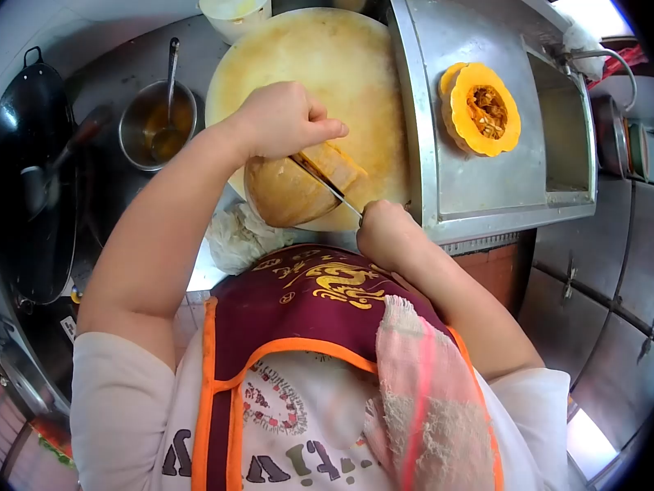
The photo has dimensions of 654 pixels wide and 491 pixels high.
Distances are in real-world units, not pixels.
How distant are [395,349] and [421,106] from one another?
0.340m

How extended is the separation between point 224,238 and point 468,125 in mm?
444

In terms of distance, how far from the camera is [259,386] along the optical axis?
0.143 meters

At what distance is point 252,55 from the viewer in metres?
0.302

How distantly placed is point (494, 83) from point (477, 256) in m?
1.367

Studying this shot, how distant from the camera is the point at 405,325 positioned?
0.464ft

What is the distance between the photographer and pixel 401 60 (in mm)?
304

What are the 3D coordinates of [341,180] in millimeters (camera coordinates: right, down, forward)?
(17, -72, 272)

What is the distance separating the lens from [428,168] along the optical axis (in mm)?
349

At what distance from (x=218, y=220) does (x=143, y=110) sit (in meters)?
0.262

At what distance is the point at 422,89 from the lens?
0.310 metres

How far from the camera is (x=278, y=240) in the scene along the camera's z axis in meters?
0.459

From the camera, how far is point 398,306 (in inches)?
5.75

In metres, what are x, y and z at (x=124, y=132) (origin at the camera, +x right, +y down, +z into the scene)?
(-0.371, -0.210, 0.319)

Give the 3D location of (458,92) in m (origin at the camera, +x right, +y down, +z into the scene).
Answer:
(0.196, -0.219, 0.281)

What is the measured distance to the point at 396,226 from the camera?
25.6cm

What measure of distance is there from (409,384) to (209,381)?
0.413ft
